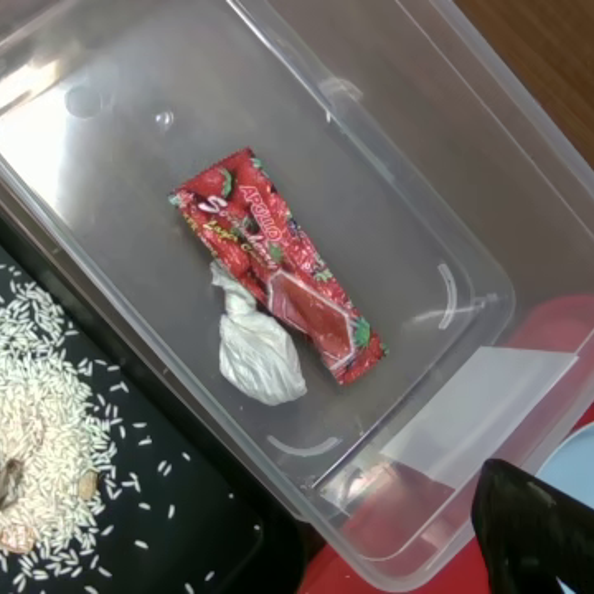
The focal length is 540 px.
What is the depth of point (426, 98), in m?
0.27
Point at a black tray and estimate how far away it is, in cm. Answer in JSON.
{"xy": [230, 533], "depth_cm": 27.7}
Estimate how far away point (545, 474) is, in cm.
30.8
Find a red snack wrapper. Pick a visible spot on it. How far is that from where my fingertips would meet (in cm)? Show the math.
Where the fingertips would meet: at (214, 488), depth ≈ 9.5 cm
Red snack wrapper: at (235, 208), depth ≈ 28.0 cm
Ahead = object depth − fingertip depth = 28.0 − 9.5 = 18.5 cm
Right of the fingertips ≈ 0.9 cm
Down from the fingertips ≈ -8.0 cm
Total distance = √(ahead² + right² + down²) = √(18.5² + 0.9² + (-8.0)²) = 20.2 cm
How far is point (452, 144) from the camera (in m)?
0.28
